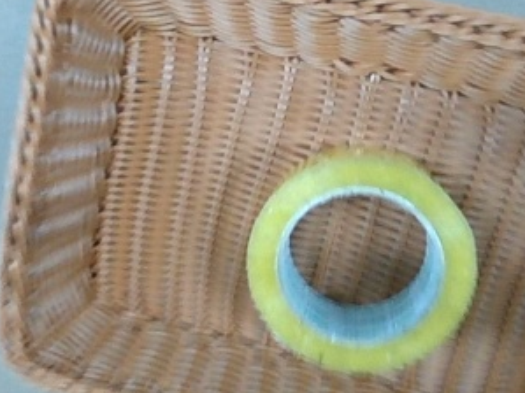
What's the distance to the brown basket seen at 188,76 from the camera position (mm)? Approximately 390 mm
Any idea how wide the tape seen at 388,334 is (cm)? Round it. Approximately 11 cm
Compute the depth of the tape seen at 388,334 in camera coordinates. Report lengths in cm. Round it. Approximately 35 cm
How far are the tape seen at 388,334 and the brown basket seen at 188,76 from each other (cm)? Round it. Approximately 18 cm
